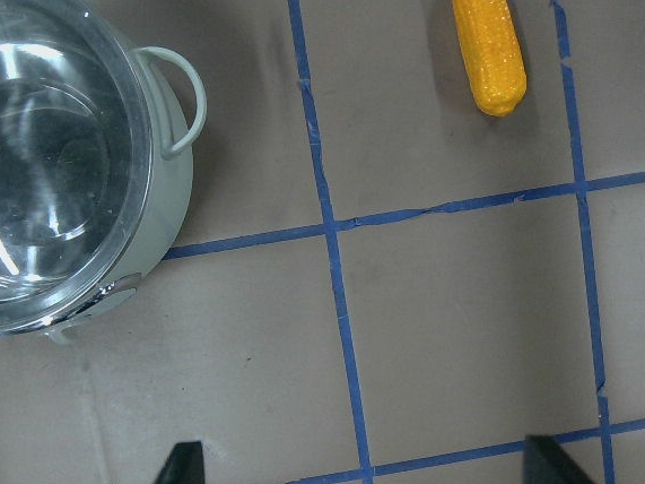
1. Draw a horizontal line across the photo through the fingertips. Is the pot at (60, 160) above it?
yes
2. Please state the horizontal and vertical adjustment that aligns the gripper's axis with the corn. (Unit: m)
0.126 metres right / 0.209 metres up
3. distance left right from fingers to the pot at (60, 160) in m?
0.221 metres left
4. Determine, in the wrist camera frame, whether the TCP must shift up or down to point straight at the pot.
up
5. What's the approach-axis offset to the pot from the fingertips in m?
0.269 metres
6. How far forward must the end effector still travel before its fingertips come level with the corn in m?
0.293 metres
